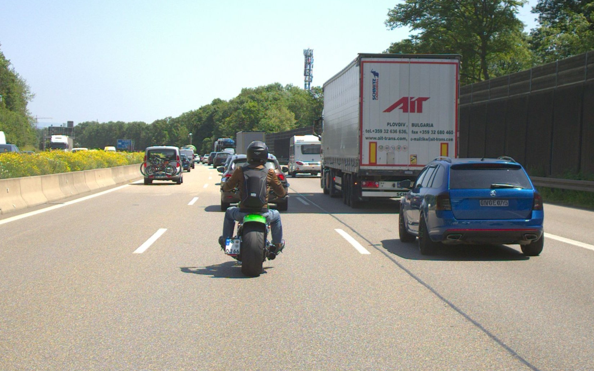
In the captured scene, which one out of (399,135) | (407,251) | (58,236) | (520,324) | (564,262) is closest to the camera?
(520,324)

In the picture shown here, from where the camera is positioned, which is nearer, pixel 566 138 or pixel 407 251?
pixel 407 251

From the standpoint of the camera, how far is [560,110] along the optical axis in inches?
1859

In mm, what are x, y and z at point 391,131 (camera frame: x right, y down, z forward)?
(2353, -1343, 30958)

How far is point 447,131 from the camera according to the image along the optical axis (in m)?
31.0

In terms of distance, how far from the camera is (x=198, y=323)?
1102 cm

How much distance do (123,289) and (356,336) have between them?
4.12m

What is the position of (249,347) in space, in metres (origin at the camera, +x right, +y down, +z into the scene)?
(-0.37, 1.27, 9.74)

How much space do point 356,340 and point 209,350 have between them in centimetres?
127

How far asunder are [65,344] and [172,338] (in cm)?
90

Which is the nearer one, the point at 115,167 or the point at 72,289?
the point at 72,289

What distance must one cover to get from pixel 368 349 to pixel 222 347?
114cm

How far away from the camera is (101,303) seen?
492 inches

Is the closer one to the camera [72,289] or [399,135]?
[72,289]

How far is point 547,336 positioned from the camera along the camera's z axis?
10469 millimetres

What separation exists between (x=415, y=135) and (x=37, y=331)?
21.3 metres

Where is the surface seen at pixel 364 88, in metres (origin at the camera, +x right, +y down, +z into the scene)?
(1.81, -2.59, 33.31)

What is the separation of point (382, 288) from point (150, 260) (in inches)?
178

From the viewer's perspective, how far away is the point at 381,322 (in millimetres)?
11192

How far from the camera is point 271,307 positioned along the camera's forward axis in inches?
486

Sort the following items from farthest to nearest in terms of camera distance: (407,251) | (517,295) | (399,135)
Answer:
(399,135), (407,251), (517,295)

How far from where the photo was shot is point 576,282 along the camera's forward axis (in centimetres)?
1490

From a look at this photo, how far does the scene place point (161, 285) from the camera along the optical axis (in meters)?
14.2
